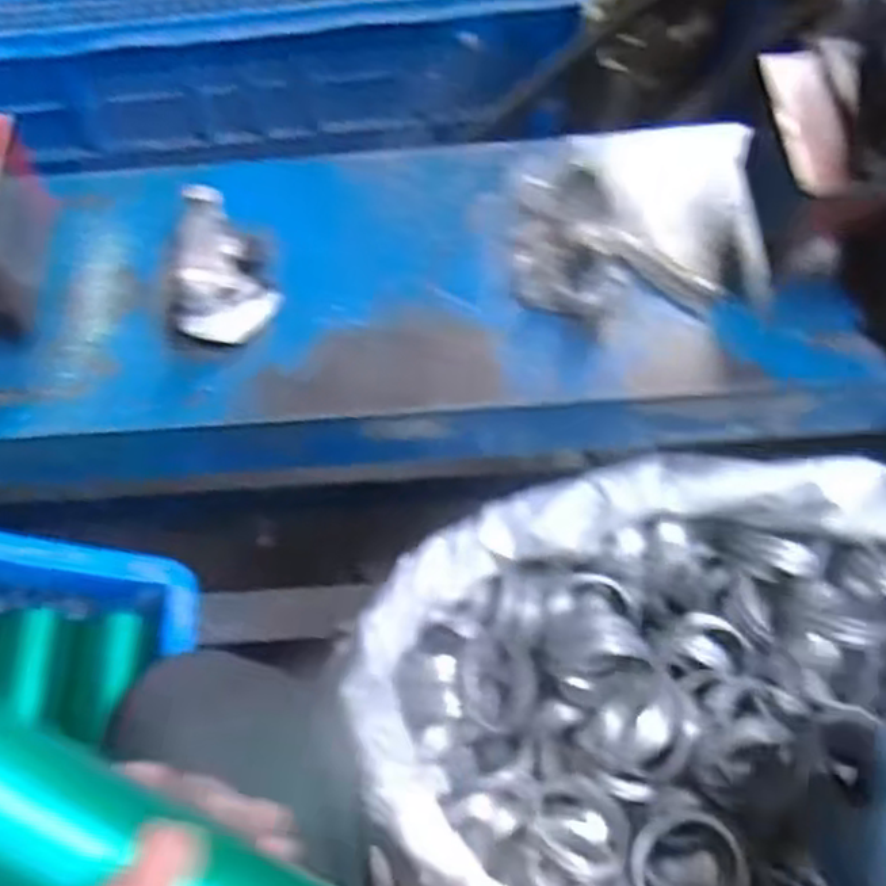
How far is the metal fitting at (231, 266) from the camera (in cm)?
57.6
